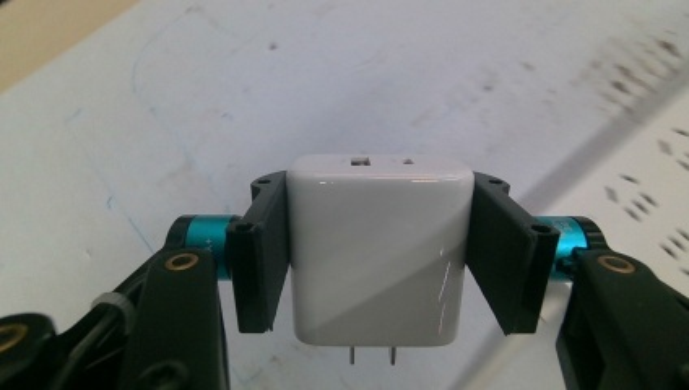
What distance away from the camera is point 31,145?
238 mm

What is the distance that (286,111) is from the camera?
9.32 inches

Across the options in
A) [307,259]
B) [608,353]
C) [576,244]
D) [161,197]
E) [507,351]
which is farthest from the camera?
[161,197]

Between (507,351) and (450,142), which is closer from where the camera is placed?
(507,351)

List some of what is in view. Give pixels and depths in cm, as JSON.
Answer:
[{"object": "white plug adapter", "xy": [382, 247], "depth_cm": 10.0}]

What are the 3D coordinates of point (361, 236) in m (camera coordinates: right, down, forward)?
(0.005, 0.012, 0.099)

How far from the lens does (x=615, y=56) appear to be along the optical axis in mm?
246

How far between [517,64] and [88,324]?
273 millimetres

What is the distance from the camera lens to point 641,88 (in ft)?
0.79

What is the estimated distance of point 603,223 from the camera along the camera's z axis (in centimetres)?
18.5

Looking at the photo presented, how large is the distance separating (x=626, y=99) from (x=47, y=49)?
412mm

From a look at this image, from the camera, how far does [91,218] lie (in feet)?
0.74

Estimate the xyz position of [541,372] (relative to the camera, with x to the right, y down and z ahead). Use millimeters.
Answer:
(112, 100, 196)

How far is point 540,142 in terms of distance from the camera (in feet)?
0.75

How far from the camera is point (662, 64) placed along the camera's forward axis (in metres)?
0.24

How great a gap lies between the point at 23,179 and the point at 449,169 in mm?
278

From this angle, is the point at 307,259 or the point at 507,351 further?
the point at 507,351

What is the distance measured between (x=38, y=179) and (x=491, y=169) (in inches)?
11.72
